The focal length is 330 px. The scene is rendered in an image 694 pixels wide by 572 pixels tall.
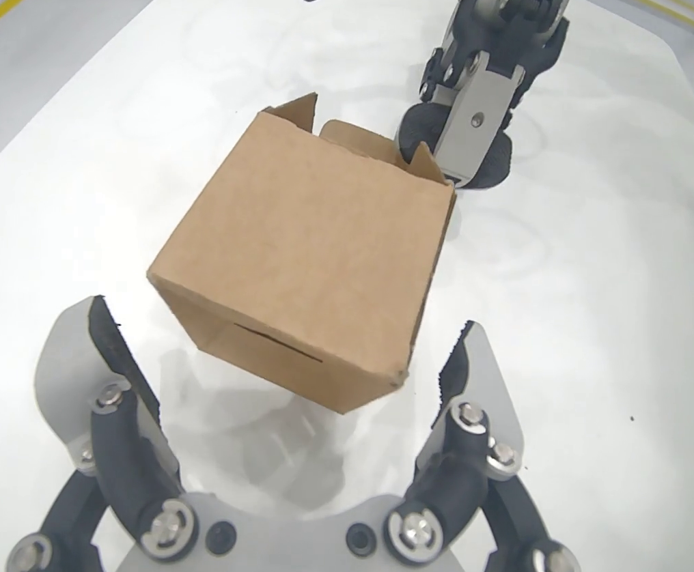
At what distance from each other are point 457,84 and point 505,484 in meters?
0.171

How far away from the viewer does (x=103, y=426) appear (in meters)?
0.065

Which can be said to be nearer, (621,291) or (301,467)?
(301,467)

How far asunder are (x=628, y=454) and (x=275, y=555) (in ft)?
0.724

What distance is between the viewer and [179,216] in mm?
188

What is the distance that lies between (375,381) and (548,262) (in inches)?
7.40

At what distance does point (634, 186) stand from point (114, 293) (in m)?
0.398

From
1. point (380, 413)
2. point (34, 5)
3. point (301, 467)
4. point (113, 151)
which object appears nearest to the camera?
point (301, 467)

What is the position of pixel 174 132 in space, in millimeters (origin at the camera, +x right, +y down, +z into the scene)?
(-119, -108, 217)

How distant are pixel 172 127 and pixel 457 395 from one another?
9.57 inches

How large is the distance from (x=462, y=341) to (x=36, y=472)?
0.603 feet

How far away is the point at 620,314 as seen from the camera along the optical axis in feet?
0.755

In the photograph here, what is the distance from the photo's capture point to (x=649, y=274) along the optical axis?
0.835 ft

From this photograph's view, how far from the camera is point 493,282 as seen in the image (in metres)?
0.218

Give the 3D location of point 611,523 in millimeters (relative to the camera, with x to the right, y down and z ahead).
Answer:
(135, 120, 167)

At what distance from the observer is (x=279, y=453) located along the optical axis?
0.143m

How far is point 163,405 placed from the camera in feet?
0.457

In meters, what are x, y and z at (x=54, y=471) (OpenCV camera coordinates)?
(-0.127, 0.081, 0.115)

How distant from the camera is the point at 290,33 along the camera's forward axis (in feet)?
0.964

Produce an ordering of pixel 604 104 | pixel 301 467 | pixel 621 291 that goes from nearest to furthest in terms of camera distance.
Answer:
pixel 301 467 < pixel 621 291 < pixel 604 104

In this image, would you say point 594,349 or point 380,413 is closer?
point 380,413

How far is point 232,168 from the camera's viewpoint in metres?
0.115

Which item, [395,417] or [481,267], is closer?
[395,417]
